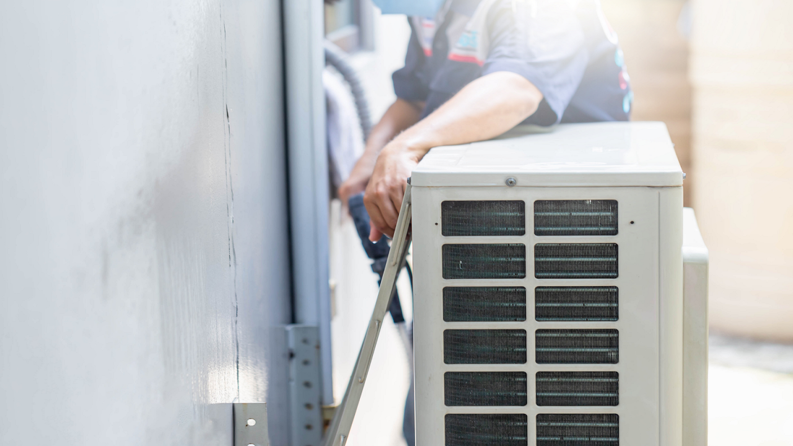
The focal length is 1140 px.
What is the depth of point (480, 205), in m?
1.255
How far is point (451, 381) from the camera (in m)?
1.291
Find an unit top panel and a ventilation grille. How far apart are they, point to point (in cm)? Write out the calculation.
Unit top panel: pixel (558, 158), depth ≈ 131.0 cm
Ventilation grille: pixel (484, 304), depth ≈ 127.5 cm
Gap across the image ≈ 18.8 cm
Depth gap = 131.0 − 127.5 = 3.5 cm
Straight-line distance = √(gap across the image² + depth gap²) = √(18.8² + 3.5²) = 19.1 cm
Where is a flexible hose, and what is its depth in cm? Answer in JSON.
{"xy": [353, 82], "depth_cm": 211.5}
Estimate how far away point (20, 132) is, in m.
1.025
